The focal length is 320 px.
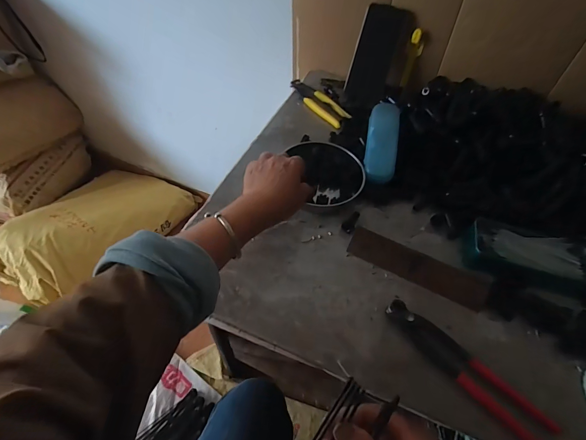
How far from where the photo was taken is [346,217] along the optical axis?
48.3 centimetres

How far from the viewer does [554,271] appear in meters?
0.426

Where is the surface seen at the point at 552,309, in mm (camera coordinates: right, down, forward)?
(324, 112, 401)

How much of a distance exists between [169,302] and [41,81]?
1421mm

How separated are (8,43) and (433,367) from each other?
152.9cm

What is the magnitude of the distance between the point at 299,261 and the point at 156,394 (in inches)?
33.73

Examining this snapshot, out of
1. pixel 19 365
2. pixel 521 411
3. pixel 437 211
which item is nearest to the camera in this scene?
pixel 19 365

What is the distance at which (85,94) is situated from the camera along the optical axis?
133.0cm

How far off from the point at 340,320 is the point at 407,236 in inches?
6.93

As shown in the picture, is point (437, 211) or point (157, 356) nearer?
point (157, 356)

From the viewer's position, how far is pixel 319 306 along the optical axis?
0.395 meters

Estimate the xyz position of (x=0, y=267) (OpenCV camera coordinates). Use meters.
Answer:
(-0.982, 0.161, 1.043)

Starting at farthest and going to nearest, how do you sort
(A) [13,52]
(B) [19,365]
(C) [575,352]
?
1. (A) [13,52]
2. (C) [575,352]
3. (B) [19,365]

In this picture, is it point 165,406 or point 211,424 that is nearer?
point 211,424

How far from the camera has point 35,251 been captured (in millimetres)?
998

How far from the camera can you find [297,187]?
0.418 metres

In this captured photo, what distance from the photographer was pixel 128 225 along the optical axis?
4.011 feet

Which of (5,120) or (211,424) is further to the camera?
(5,120)

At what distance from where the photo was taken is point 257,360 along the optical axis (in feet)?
3.389

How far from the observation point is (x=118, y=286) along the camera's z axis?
22.8 cm

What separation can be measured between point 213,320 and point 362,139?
1.307 ft

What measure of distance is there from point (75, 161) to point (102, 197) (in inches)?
11.56

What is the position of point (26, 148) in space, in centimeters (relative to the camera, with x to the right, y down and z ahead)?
(-102.9, -27.6, 121.3)
